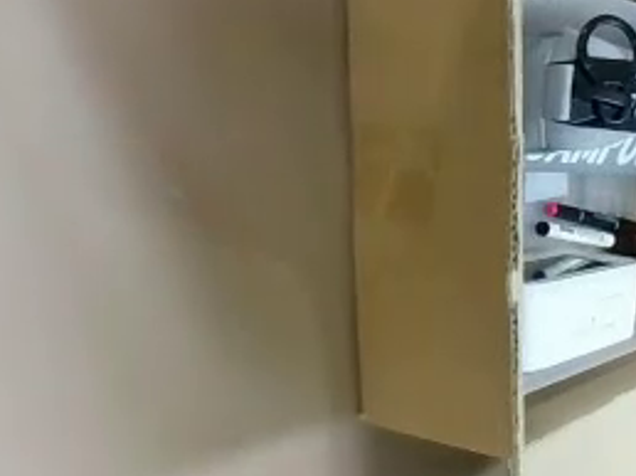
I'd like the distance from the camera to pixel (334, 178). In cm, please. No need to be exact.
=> 45 cm
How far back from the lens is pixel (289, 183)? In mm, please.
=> 428 mm
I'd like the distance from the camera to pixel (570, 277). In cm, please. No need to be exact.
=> 47 cm
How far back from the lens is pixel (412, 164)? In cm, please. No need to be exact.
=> 42 cm
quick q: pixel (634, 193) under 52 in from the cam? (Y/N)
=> Y
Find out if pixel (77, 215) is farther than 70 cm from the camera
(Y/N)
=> N
